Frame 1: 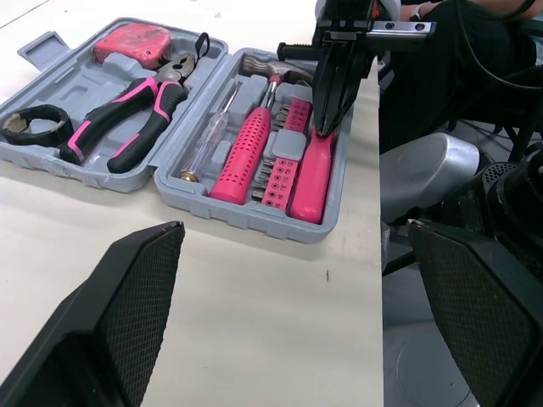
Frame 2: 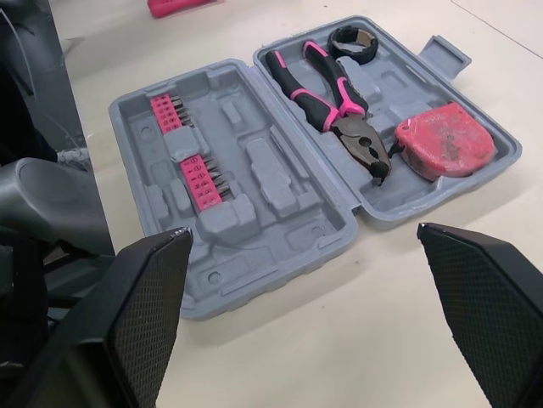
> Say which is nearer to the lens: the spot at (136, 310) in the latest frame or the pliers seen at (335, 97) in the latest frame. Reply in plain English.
The spot at (136, 310) in the latest frame is the nearer one.
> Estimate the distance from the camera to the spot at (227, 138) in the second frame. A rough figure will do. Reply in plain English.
The depth is 258 millimetres.
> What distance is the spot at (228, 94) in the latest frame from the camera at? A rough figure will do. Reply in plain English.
I'd say 285 millimetres.
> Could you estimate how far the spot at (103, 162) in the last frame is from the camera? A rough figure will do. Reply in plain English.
Its depth is about 270 millimetres.
